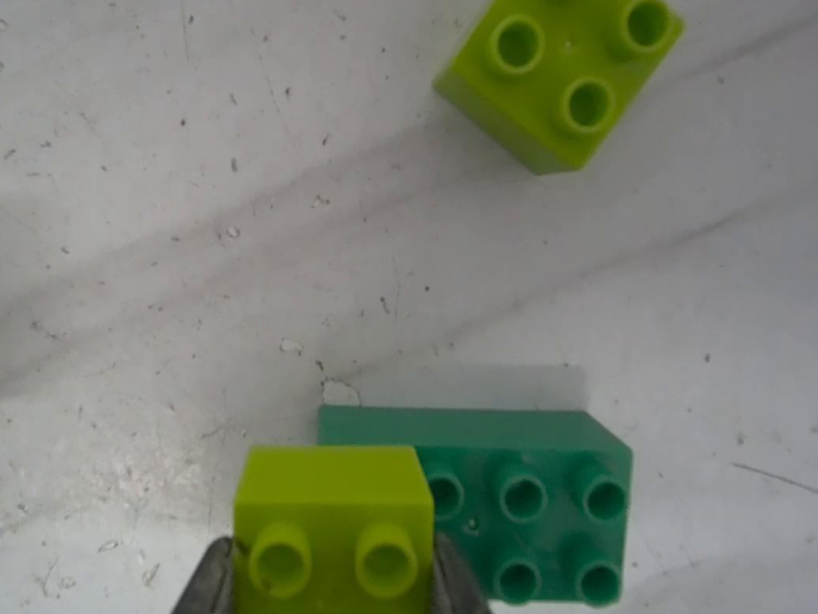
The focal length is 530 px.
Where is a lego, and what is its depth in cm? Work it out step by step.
Position in the image: (555, 60)
Edge pixels: (493, 2), (629, 104)
Size in pixels = √((629 - 493)² + (104 - 2)²) = 170 px
Physical size ≈ 3.1 cm
Distance = focal length × physical size / size in pixels = 530 × 3.1 / 170 = 9.7 cm
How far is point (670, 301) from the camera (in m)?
0.119
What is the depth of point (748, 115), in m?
0.115
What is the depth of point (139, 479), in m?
0.123
